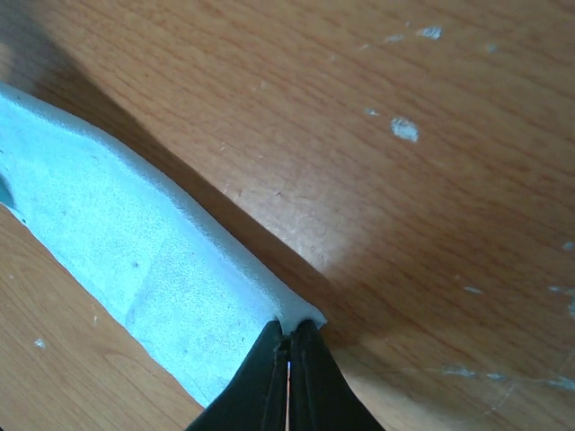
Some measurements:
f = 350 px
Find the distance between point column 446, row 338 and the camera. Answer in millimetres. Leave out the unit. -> 79
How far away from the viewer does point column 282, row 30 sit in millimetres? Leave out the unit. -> 77
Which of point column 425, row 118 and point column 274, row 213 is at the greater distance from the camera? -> point column 274, row 213
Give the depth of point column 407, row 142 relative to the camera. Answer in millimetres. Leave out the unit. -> 72
